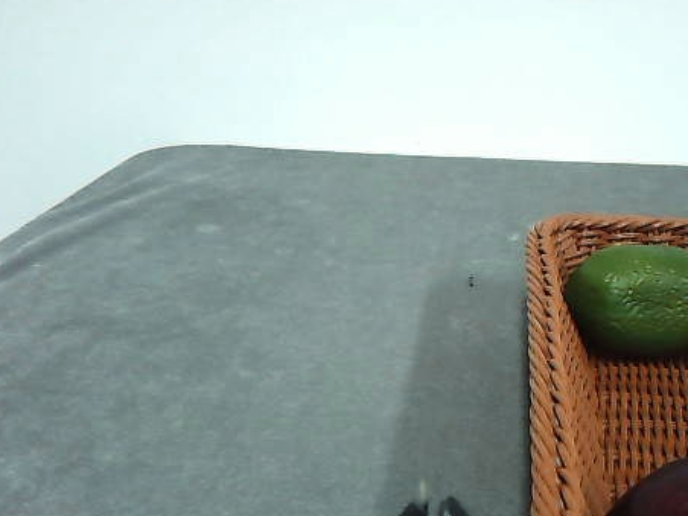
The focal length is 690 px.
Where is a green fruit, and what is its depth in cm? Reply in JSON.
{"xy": [641, 299], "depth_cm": 34.1}
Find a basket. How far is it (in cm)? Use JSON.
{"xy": [611, 417], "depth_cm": 32.6}
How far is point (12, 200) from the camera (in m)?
0.78
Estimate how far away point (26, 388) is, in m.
0.36
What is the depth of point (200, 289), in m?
0.46
